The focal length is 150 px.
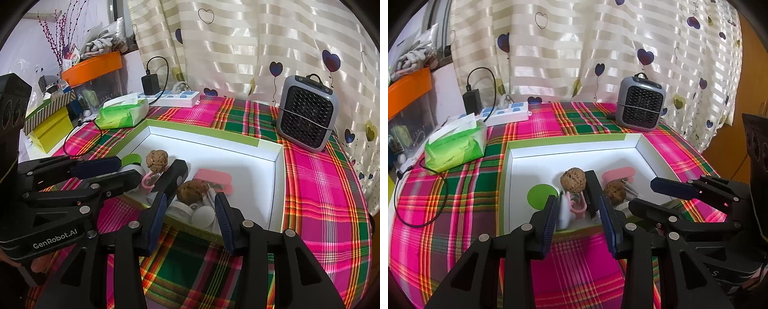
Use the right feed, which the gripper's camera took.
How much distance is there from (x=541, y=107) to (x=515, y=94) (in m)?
0.091

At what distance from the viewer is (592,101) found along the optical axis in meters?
0.479

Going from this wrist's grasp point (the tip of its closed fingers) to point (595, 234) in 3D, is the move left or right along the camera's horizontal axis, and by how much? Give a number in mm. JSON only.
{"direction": "right", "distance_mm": 21}

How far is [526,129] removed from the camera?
12.03 inches

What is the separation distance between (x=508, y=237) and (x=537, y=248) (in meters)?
0.019

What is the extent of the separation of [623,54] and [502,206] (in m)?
0.511

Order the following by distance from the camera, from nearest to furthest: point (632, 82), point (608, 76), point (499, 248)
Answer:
point (499, 248), point (632, 82), point (608, 76)

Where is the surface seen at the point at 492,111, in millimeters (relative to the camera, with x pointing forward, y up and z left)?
(319, 130, 222)

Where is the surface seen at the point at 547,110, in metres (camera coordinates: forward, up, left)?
(0.399, 0.148, 0.087)

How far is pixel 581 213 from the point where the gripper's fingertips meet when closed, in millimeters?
35

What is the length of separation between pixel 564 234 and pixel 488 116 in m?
0.321

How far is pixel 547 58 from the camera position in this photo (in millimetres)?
329

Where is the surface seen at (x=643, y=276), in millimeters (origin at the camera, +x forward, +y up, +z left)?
(42, -48, -27)

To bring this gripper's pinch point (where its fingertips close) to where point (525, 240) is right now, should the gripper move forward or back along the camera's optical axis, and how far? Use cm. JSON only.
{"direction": "back", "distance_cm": 6.3}

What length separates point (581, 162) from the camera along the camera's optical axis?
238 millimetres

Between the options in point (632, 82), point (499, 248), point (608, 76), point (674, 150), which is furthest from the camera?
point (608, 76)

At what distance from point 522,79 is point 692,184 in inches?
17.55

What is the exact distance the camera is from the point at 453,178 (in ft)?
0.594

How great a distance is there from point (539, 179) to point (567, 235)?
9.9 cm

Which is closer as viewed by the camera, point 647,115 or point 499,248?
point 499,248

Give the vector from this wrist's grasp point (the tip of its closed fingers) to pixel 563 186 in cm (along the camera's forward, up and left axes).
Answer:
(3.2, 0.7, 1.6)

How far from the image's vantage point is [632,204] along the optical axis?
127 mm

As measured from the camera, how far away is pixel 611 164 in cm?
24.3

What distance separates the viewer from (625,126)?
0.349m

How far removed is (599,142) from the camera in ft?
0.830

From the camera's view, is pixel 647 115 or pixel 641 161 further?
pixel 647 115
